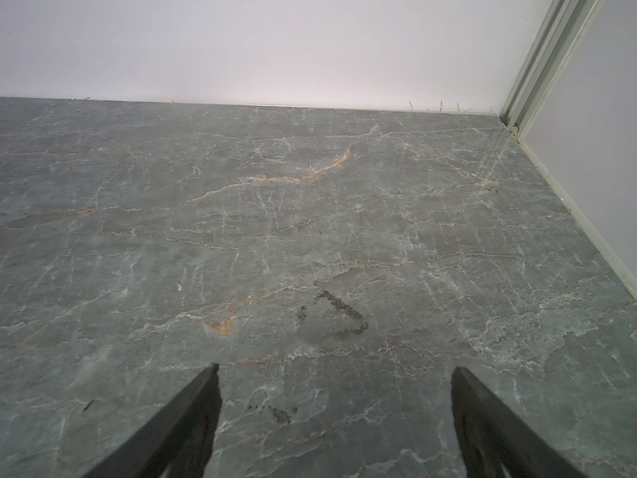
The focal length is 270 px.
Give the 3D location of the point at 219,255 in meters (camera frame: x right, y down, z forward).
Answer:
(-0.079, 0.012, 0.224)

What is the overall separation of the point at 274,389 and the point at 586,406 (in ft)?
0.61

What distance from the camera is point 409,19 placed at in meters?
0.33

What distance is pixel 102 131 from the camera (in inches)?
13.46

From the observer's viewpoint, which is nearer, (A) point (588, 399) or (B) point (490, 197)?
(A) point (588, 399)

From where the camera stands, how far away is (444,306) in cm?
19.2

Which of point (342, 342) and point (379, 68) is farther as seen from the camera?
point (379, 68)

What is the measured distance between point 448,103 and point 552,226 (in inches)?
9.71

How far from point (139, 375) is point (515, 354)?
237 millimetres

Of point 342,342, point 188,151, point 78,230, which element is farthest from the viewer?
point 188,151

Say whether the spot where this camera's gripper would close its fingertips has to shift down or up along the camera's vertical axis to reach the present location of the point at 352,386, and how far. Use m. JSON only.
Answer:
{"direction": "down", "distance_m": 0.035}

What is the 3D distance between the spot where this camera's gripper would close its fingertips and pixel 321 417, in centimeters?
7.4

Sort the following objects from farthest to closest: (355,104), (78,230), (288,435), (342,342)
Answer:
(355,104) > (78,230) > (342,342) > (288,435)

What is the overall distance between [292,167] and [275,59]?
0.18 m

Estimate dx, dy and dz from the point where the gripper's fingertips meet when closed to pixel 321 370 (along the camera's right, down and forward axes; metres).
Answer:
(-0.003, 0.029, 0.073)

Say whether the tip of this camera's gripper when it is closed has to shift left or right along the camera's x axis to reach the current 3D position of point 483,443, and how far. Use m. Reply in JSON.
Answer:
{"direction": "right", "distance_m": 0.042}

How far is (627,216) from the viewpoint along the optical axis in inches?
9.92

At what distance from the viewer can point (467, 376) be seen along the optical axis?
8.4 cm

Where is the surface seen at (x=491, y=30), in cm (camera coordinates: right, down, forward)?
(22.8, -25.6, 33.0)

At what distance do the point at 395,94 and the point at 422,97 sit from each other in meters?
0.04

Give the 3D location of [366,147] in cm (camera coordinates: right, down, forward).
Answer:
(6.0, -10.4, 31.7)

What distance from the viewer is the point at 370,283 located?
20.5 cm

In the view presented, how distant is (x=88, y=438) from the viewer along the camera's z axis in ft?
0.50

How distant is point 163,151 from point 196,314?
0.685ft

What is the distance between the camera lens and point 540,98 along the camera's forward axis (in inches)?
13.73

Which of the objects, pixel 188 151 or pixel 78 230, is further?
pixel 188 151

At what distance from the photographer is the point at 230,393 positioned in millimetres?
163
